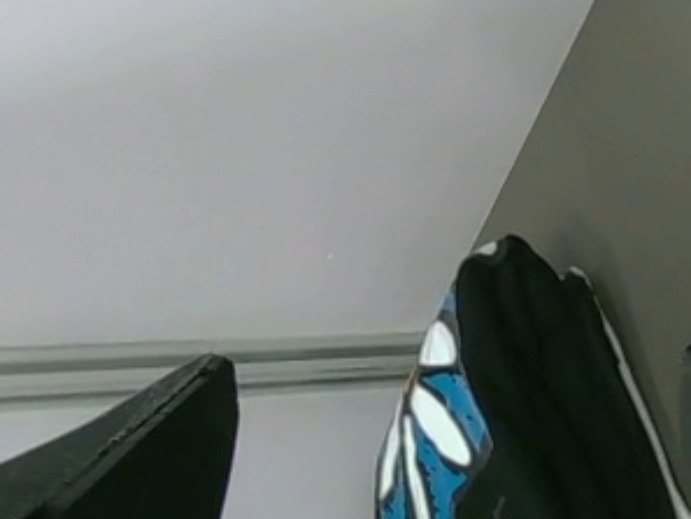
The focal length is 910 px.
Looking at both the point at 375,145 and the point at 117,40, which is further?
the point at 375,145

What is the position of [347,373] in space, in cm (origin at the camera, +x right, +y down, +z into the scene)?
(0.3, 8.4, 67.6)

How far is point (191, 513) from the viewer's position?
12.8cm

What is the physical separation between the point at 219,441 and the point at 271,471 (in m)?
0.499

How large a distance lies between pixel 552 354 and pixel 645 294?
0.059 m

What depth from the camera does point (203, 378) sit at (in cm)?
13.4

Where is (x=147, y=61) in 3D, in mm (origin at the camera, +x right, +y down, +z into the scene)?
(-97, -98, 462)

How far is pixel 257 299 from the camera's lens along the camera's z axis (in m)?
0.626

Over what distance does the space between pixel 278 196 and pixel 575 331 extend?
20.8cm

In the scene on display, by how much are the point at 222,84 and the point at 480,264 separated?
0.164m

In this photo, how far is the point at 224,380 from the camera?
0.480ft

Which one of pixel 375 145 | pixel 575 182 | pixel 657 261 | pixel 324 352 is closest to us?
pixel 657 261

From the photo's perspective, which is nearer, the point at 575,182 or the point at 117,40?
the point at 117,40

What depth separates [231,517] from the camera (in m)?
0.600

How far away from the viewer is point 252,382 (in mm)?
653

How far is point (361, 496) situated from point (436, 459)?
0.502 feet

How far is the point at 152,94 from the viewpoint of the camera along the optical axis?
477 mm

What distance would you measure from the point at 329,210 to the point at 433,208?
0.069 metres

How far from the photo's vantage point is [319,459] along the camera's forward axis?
2.103ft

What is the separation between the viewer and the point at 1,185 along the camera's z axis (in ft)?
1.660

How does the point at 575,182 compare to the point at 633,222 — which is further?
the point at 575,182

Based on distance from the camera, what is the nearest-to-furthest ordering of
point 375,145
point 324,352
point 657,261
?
point 657,261
point 375,145
point 324,352

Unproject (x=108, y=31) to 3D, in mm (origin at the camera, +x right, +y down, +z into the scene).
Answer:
(-111, -108, 445)
